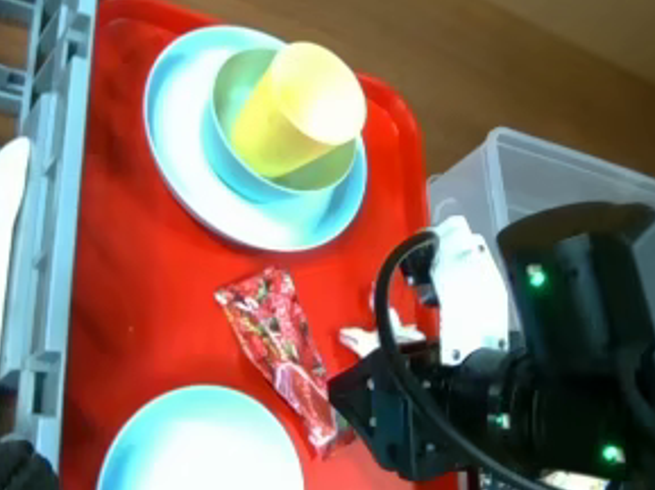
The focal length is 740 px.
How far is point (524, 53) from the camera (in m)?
0.857
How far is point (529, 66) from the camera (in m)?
0.852
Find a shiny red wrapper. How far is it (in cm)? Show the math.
Location: (259, 305)
Edge pixels: (248, 278), (333, 448)
Span in the image = √((333 − 248)² + (448 − 278)²) = 190 px
True span ≈ 12.9 cm
Distance = focal length × true span / span in the image = 740 × 12.9 / 190 = 50.2 cm
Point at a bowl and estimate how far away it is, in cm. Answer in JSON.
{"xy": [198, 488], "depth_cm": 43.0}
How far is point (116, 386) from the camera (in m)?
0.433
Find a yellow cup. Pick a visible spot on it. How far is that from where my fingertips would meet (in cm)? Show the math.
Where the fingertips would meet: pixel (401, 480), depth ≈ 9.5 cm
Yellow cup: pixel (304, 112), depth ≈ 48.4 cm
Ahead = object depth − fingertip depth = 48.4 − 9.5 = 38.9 cm
Right of the fingertips ≈ -6.8 cm
Down from the fingertips ≈ -10.4 cm
Straight-line distance = √(ahead² + right² + down²) = √(38.9² + (-6.8)² + (-10.4)²) = 40.8 cm
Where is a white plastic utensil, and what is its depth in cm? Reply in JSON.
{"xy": [7, 171], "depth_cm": 39.9}
